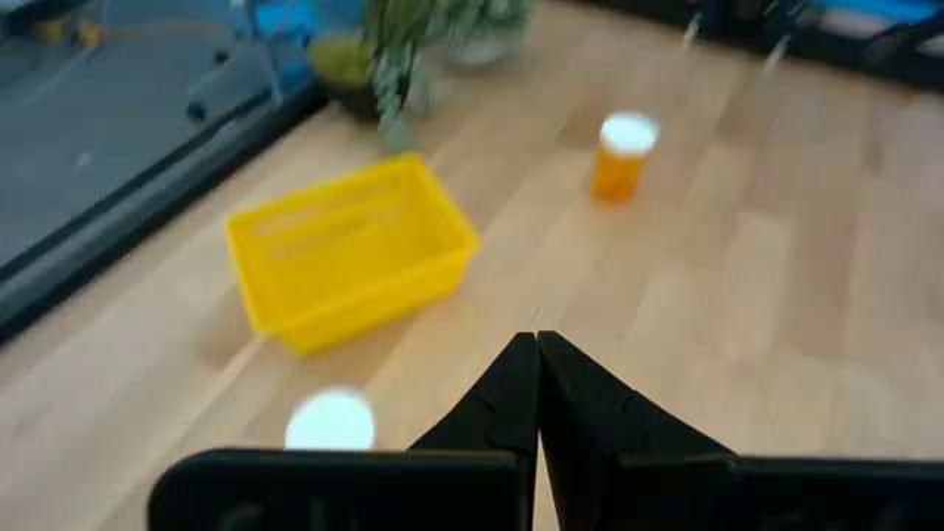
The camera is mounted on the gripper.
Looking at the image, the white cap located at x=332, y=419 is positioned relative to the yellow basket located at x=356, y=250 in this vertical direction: down.
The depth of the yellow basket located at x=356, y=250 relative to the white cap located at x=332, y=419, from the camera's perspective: farther.
